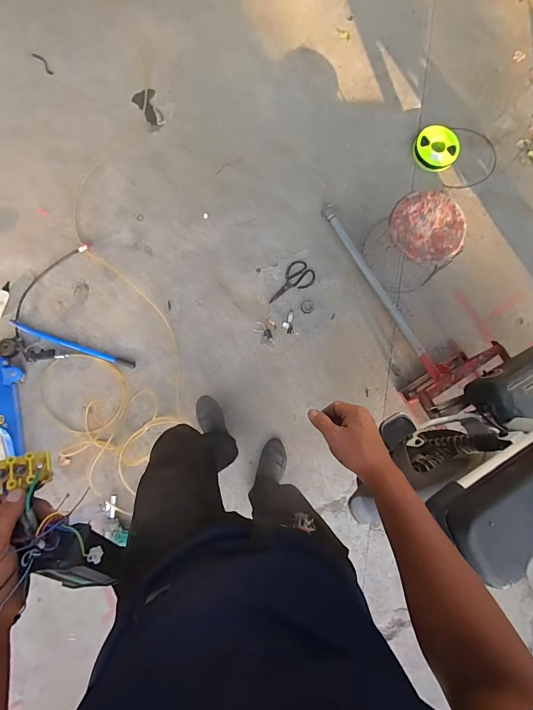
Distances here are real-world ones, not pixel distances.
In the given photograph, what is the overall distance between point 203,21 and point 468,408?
73.13 inches

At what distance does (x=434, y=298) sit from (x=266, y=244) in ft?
2.291

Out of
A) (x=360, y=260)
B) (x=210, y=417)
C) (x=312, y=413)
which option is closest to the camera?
(x=312, y=413)

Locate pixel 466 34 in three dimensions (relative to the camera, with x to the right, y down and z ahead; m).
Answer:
(0.848, -1.360, 1.458)

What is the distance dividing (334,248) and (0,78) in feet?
5.076

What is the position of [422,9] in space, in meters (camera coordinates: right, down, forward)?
(0.661, -1.467, 1.459)

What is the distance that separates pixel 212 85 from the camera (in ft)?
4.599

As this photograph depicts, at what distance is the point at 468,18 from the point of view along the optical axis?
1463 millimetres

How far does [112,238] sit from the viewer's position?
1.367 metres

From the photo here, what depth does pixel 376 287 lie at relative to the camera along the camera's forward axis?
1359mm

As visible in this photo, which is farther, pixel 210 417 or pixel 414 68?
pixel 414 68

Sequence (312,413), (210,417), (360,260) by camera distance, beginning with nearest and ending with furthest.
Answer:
(312,413), (210,417), (360,260)

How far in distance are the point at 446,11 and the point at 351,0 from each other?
40.7cm

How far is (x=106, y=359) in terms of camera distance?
132.9 centimetres

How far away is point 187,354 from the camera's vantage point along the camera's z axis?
4.380 feet

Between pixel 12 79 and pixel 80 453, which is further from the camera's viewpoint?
pixel 12 79

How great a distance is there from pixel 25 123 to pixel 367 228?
1.457 meters

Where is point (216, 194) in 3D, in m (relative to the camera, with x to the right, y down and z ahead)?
(-0.205, -0.652, 1.399)

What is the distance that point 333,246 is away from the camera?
1370 mm

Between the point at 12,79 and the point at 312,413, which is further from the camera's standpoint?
the point at 12,79

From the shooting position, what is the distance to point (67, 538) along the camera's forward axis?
36.6 cm

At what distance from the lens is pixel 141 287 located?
1.348 meters

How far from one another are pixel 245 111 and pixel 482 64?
3.335 feet
